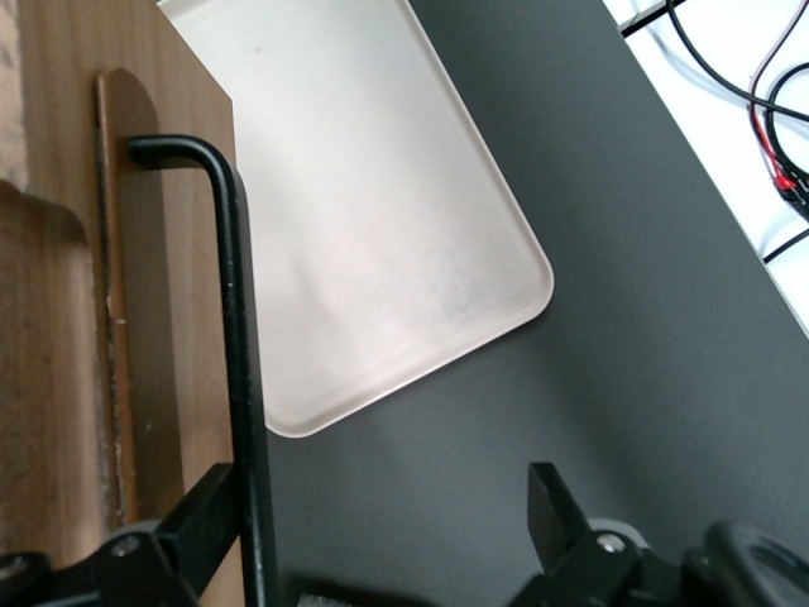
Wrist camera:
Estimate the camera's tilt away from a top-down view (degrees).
Approximately 3 deg.
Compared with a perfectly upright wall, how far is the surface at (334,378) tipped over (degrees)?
Approximately 90 deg.
